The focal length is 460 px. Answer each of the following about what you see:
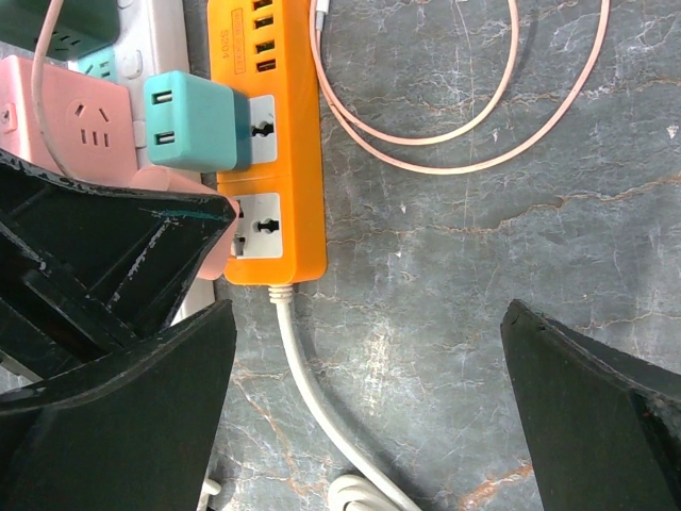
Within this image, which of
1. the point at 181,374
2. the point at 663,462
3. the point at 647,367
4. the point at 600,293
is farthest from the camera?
the point at 600,293

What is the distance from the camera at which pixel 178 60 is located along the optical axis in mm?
287

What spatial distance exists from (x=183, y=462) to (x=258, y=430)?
193 mm

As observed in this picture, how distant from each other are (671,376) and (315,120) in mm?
207

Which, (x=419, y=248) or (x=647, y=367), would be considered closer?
(x=647, y=367)

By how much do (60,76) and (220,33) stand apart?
3.33 inches

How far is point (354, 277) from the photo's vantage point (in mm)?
254

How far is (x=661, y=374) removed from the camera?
0.08 meters

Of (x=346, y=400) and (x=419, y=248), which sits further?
(x=346, y=400)

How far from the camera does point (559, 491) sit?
0.10 metres

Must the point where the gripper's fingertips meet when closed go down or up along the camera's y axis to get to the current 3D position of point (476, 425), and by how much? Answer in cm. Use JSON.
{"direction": "down", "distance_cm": 6.9}

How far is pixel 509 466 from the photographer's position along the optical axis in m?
0.22

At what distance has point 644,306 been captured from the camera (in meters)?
0.19

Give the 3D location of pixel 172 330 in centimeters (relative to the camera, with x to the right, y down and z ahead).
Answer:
(-4.1, 1.9, 11.7)

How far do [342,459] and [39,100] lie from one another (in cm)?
24.5

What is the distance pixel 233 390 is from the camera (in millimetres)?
299

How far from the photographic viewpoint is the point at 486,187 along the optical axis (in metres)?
0.22

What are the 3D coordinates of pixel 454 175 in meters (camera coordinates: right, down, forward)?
(0.057, -0.040, 0.225)

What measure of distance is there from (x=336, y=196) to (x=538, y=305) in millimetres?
120

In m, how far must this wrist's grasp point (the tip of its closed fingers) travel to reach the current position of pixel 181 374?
0.06

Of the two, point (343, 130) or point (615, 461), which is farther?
point (343, 130)

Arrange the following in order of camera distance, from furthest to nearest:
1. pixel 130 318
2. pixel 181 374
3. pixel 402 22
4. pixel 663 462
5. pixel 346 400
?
pixel 346 400, pixel 402 22, pixel 130 318, pixel 181 374, pixel 663 462

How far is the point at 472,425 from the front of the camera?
228 mm

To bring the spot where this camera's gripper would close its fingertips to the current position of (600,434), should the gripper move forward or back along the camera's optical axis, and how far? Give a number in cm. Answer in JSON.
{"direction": "back", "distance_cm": 6.7}

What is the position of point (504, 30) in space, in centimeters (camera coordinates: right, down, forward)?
(7.7, -10.6, 21.0)

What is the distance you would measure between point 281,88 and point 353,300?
117 mm

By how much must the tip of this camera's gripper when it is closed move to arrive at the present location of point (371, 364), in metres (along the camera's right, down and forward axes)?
(0.008, 0.043, 0.103)
